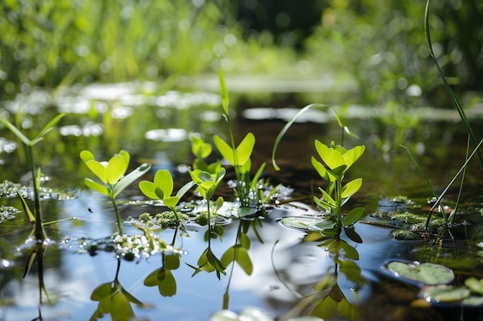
Ignore everything else; how wide is the plant stem near (36, 200)? Answer in millimetres. Roughly is fine. Write numbers in words.
Answer:
four millimetres
Jaw opening for the thin green stem near (339, 205)? Answer in millimetres. Roughly is fine. Write numbers in words.
Answer:
three millimetres
The plant stem near (36, 200) — how long is it? Answer in millimetres. Roughly is fine. Write numbers in words.
Answer:
sixty-one millimetres
Need the lily pad near (422, 272)'s length. Answer in millimetres. Roughly is fine. Write numbers in words.
Answer:
thirty-eight millimetres
I'd like the distance from the camera to the lily pad near (422, 272). Answer in millimetres. Roughly is fine. Write numbers in words.
Answer:
four hundred seventy-four millimetres
How distant is the thin green stem near (339, 205) from the lily pad near (422, 272)? Answer in millimetres. Roughly is fine. Write numbers in words.
Answer:
eighty-six millimetres
